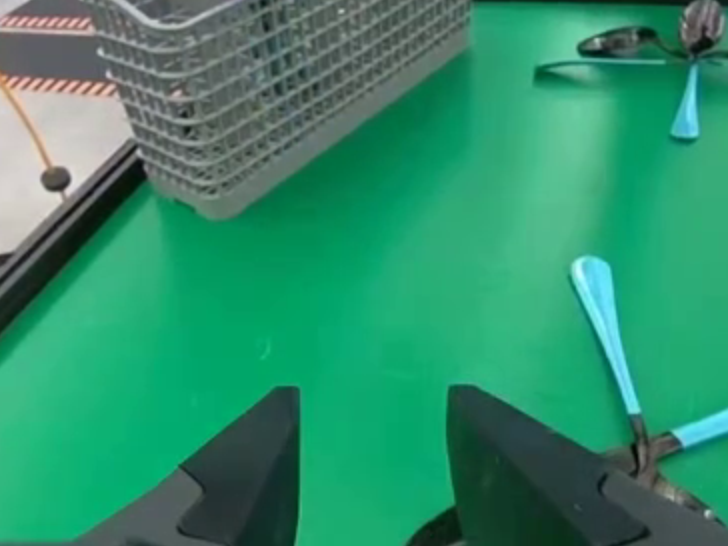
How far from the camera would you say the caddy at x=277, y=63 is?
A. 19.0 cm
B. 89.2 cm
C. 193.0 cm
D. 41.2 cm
D. 41.2 cm
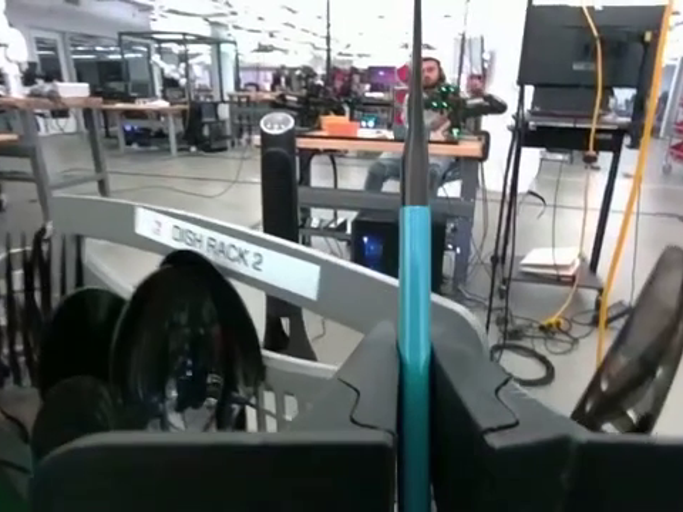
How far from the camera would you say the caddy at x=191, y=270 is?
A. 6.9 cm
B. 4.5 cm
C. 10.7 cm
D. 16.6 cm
D. 16.6 cm
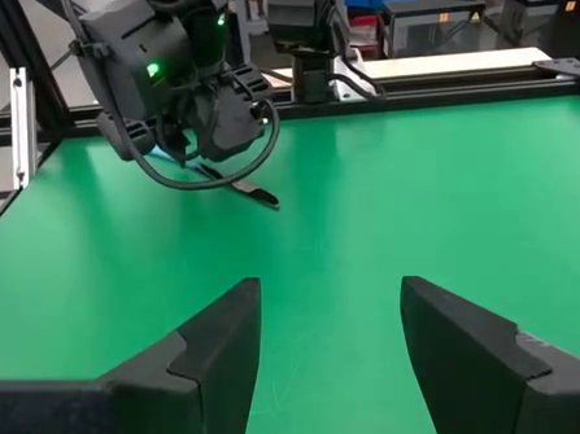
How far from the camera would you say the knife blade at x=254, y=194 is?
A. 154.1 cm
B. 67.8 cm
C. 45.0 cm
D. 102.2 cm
C. 45.0 cm
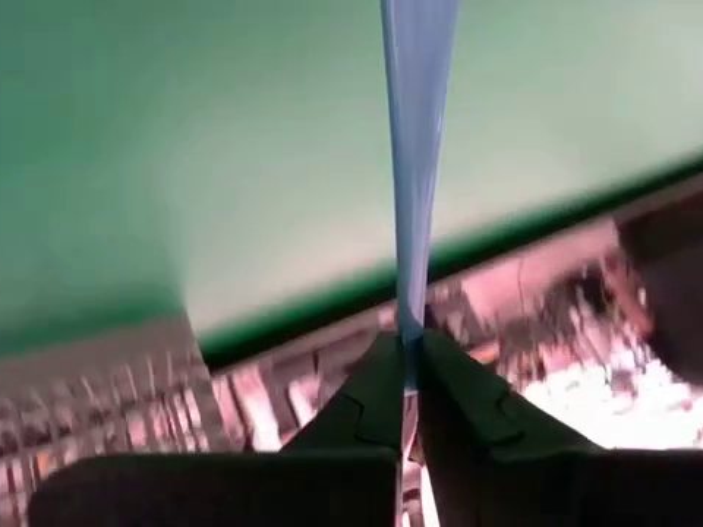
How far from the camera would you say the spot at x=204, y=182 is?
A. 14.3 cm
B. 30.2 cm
A. 14.3 cm
